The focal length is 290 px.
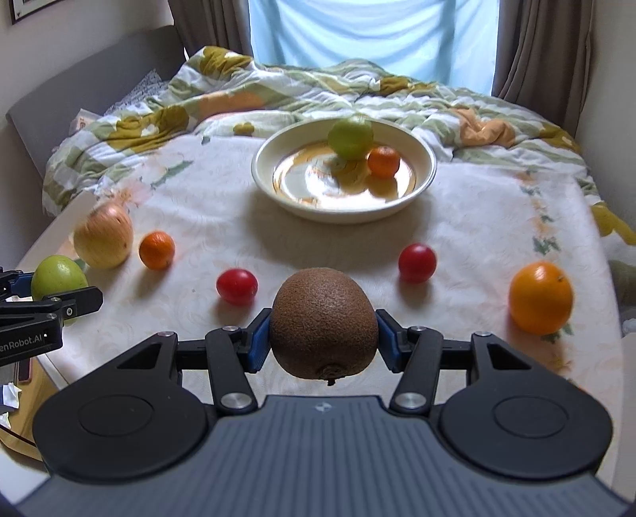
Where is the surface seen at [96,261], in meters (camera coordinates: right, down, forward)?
(-0.224, 0.017, 0.233)

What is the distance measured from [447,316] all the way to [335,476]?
193 millimetres

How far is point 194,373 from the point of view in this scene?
183 millimetres

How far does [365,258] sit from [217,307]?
0.423 feet

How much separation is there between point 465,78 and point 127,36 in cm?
173.4

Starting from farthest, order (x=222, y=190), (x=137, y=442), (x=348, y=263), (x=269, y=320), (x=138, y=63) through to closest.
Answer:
(x=138, y=63), (x=222, y=190), (x=348, y=263), (x=269, y=320), (x=137, y=442)

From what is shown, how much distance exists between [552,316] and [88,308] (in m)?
0.309

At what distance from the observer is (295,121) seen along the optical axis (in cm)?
75.9

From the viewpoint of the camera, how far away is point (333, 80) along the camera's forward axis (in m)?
0.964

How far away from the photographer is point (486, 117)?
2.735 feet

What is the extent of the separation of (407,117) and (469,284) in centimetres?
72.6

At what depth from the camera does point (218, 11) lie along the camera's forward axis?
1.101 meters

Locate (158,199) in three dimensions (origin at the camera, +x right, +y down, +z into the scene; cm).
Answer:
(-20.5, -5.6, 33.2)

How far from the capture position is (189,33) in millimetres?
1233

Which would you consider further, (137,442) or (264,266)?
(264,266)

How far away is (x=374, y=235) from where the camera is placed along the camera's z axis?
266mm

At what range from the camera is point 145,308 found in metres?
0.225

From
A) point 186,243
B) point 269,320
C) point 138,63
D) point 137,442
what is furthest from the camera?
point 138,63

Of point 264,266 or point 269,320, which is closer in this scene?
point 269,320

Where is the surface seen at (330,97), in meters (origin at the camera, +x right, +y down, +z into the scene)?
(0.030, -0.469, 0.864)

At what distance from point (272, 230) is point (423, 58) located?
1.392 meters

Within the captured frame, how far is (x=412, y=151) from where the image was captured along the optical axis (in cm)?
32.5

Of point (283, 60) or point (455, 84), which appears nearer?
point (455, 84)
